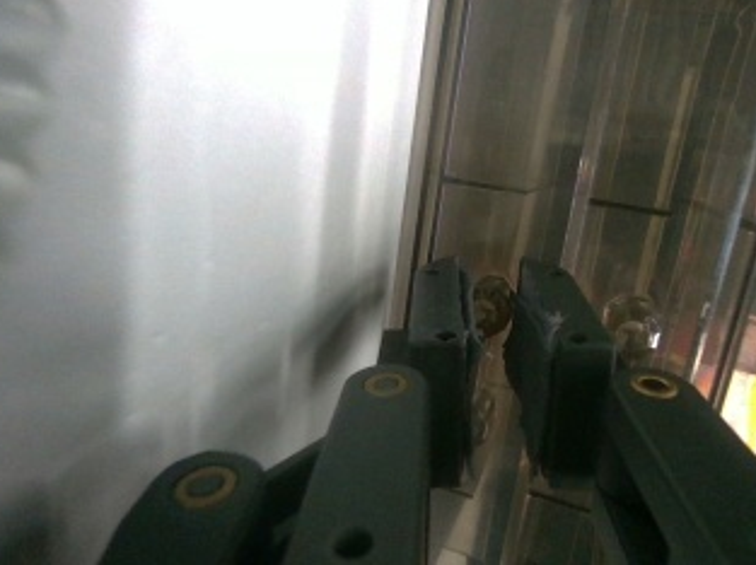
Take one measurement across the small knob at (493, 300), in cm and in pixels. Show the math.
Actual size ≈ 1.1 cm
Opposite edges: (493, 276), (493, 336)
Apparent size = 336 - 276 = 60 px
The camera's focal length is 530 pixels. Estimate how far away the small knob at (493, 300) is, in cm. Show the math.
Distance = focal length × actual size / apparent size = 530 × 1.1 / 60 = 9.7 cm
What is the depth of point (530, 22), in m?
0.110
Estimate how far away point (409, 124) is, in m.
0.116
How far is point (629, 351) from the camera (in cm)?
9.1
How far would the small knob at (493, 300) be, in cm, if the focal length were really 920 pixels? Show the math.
Distance = focal length × actual size / apparent size = 920 × 1.1 / 60 = 16.9 cm
